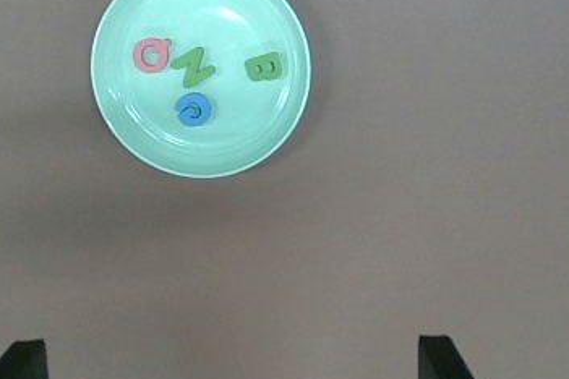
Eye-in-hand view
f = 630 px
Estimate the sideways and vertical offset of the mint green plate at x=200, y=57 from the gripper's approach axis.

left by 5.4 cm; up by 6.9 cm

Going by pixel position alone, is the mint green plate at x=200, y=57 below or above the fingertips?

above

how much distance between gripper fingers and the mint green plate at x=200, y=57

43.9 cm

